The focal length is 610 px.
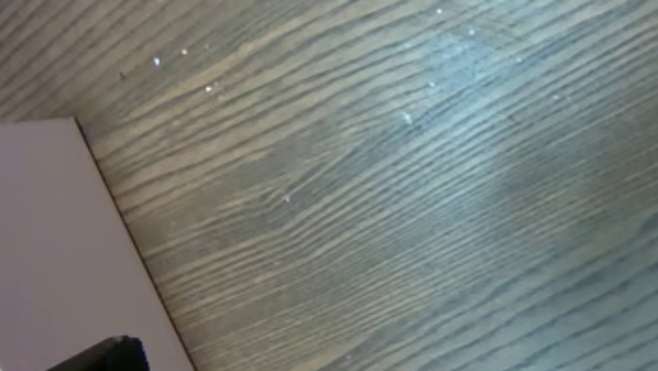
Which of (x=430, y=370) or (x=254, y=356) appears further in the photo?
(x=254, y=356)

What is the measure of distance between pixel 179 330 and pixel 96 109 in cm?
13.2

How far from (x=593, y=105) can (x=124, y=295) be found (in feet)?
0.844

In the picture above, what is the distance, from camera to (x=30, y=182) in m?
0.322

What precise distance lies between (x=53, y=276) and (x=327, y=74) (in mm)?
160

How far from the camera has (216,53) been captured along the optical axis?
0.327m

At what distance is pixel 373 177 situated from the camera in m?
0.308

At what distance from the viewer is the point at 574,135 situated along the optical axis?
27.0 cm

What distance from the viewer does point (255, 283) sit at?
343 millimetres

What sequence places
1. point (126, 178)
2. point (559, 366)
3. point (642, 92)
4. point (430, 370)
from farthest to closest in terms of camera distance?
point (126, 178)
point (430, 370)
point (559, 366)
point (642, 92)

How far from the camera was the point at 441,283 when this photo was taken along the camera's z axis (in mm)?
306

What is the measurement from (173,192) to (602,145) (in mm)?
227

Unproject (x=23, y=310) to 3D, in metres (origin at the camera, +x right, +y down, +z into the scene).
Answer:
(-0.130, 0.053, 0.290)

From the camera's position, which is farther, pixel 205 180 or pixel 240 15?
pixel 205 180

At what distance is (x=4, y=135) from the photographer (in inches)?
12.65

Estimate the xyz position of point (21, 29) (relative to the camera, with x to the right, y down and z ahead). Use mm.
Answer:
(-170, -89, 367)

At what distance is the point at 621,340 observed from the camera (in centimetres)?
27.8

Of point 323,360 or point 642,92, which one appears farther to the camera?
point 323,360

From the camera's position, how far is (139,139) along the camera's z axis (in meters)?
0.353

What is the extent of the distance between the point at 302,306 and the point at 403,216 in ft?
0.250

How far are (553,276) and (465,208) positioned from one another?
5.4 centimetres

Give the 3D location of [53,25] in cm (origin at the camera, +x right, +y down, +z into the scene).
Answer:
(-15.0, -8.9, 36.0)

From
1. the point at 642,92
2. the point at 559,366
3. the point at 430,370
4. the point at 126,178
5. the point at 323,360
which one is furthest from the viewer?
the point at 126,178
